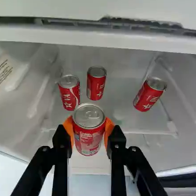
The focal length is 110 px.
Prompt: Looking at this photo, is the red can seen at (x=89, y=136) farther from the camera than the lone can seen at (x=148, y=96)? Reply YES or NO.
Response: NO

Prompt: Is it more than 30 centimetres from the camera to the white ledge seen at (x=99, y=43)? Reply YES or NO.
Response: NO

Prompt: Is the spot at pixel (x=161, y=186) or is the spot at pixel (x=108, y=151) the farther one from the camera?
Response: spot at pixel (x=108, y=151)

